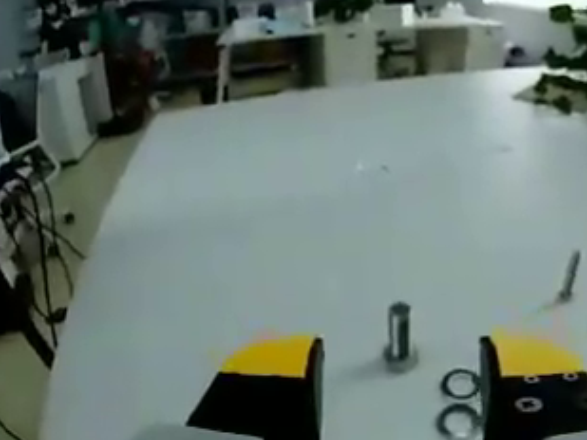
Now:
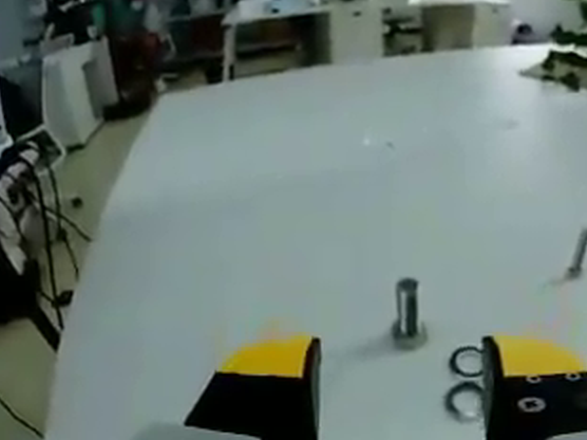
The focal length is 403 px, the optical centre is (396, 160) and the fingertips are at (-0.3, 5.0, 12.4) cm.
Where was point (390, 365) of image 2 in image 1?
[383, 387]
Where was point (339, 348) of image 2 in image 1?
[333, 367]
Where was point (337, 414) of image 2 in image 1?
[335, 428]
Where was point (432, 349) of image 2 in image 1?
[423, 372]
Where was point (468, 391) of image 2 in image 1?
[460, 413]
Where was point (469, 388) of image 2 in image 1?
[461, 409]
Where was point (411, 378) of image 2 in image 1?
[403, 400]
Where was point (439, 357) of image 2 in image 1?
[431, 379]
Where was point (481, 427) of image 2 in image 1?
[477, 435]
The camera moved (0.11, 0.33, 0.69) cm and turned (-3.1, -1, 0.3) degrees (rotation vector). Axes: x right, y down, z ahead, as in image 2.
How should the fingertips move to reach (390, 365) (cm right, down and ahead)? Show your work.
Match in image 1: (383, 387)
Lens distortion: too large to triangulate
Depth ≈ 30.8 cm
Right of the camera ≈ -0.5 cm
Down from the camera ≈ 17.2 cm
Offset = (right, down, depth) − fingertips = (-0.5, 17.2, 30.8) − (-0.3, 5.0, 12.4) = (-0.2, 12.2, 18.4) cm
Is that point where the fingertips would close? no
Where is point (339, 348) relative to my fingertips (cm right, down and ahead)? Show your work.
Match in image 1: (333, 367)
Lens distortion: too large to triangulate
Depth ≈ 32.5 cm
Right of the camera ≈ -5.0 cm
Down from the camera ≈ 16.5 cm
Offset = (right, down, depth) − fingertips = (-5.0, 16.5, 32.5) − (-0.3, 5.0, 12.4) = (-4.7, 11.5, 20.1) cm
Is that point where the fingertips would close? no
